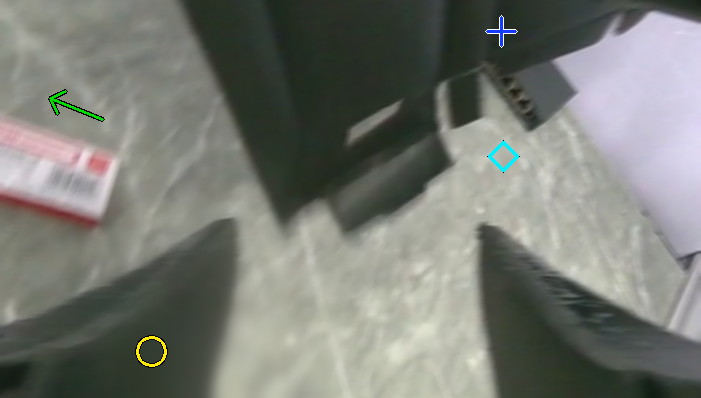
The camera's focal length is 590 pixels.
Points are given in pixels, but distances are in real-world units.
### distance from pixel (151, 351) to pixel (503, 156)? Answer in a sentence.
A string stretched from pixel (151, 351) to pixel (503, 156) would measure 50.4 cm.

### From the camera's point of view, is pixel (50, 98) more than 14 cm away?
yes

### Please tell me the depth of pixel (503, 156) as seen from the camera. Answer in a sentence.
Measured from the camera, pixel (503, 156) is 56.3 cm away.

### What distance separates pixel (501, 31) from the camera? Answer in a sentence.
The camera is separated from pixel (501, 31) by 24.8 cm.

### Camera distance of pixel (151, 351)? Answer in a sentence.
The estimated depth of pixel (151, 351) from the camera is 9.7 cm.

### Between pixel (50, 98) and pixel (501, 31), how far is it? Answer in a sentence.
The 3D distance between pixel (501, 31) and pixel (50, 98) comes to 25.3 cm.

